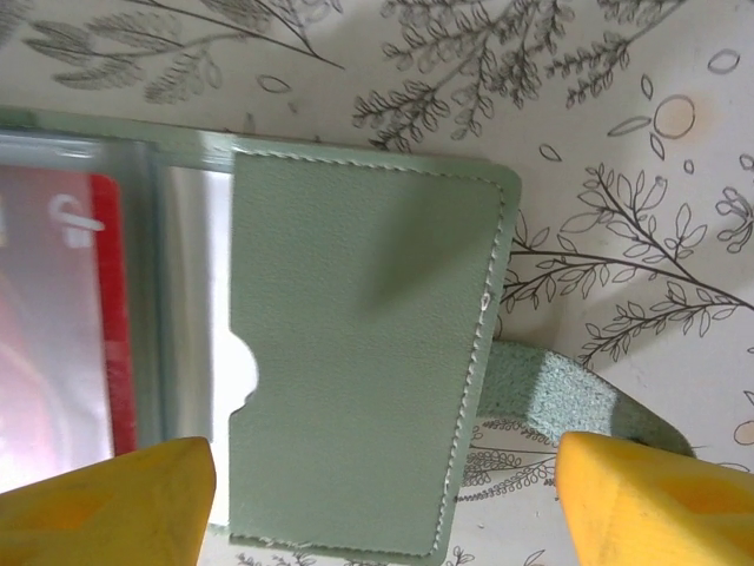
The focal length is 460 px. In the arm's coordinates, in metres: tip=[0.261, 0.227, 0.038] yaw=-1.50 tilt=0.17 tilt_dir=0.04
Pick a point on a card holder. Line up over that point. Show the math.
Card holder: at (354, 354)
Spot straight below the gripper: (384, 416)
Gap right in the picture ≈ -0.007 m
Gap up in the picture ≈ 0.017 m
Picture right, in the arm's axes = (cos(yaw), sin(yaw)) = (cos(-1.50), sin(-1.50)) = (0.071, -0.997)
Picture up, in the arm's axes = (-sin(yaw), cos(yaw)) = (0.997, 0.071)
Move = gap right × picture right + gap up × picture up = -0.007 × (0.071, -0.997) + 0.017 × (0.997, 0.071) = (0.016, 0.008) m
Target = tip + move = (0.261, 0.227) + (0.016, 0.008) = (0.277, 0.235) m
Length of the move = √(0.016² + 0.008²) = 0.018 m
Lined up to begin with (within 0.02 m)? 0.018 < 0.02, so yes
